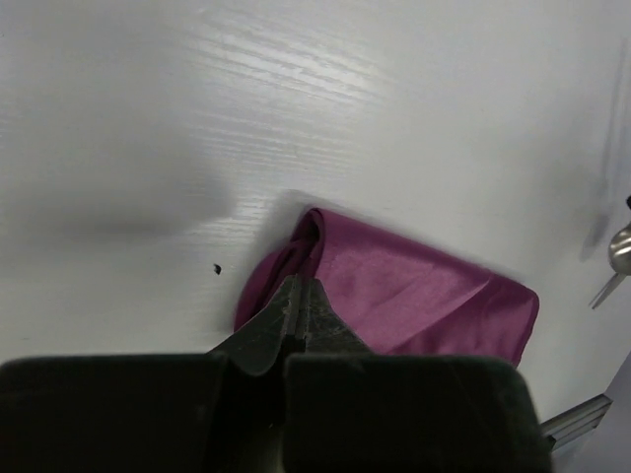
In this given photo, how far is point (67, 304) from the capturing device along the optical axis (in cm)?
15.1

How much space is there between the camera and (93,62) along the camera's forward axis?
0.12m

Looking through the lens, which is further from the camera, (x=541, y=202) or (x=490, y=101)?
(x=541, y=202)

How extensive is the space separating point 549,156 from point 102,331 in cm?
30.3

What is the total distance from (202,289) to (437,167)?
147 millimetres

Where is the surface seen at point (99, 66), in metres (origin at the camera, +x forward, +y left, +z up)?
(0.125, 0.072, 0.057)

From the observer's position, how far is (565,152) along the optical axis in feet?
0.94

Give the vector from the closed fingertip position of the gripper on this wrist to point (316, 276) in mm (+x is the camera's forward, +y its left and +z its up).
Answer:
(25, -5, 1)

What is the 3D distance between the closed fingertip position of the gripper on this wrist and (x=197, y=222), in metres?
0.05

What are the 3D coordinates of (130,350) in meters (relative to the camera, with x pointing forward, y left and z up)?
(0.173, 0.085, -0.049)

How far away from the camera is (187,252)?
0.552ft

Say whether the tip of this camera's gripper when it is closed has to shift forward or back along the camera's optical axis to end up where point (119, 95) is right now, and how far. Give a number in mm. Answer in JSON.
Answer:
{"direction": "back", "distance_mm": 19}

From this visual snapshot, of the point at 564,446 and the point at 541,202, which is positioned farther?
the point at 564,446

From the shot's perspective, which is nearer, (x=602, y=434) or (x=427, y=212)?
(x=427, y=212)

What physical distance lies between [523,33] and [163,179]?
0.21m

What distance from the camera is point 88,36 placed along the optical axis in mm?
120

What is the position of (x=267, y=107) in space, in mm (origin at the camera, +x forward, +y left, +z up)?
(159, 21, 55)

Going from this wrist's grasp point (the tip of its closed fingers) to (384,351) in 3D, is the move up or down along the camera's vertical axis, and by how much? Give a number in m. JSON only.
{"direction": "down", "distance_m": 0.049}

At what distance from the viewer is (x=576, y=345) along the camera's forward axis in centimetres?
49.0

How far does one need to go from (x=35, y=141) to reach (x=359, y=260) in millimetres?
139

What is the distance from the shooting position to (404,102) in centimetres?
19.4

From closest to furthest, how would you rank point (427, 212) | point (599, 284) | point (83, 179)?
point (83, 179)
point (427, 212)
point (599, 284)

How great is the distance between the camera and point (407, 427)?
3.1 centimetres

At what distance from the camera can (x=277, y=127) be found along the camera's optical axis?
0.542 ft

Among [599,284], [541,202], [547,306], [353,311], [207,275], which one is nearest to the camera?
[207,275]

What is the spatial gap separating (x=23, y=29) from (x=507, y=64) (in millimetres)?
226

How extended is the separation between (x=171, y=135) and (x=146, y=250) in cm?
4.8
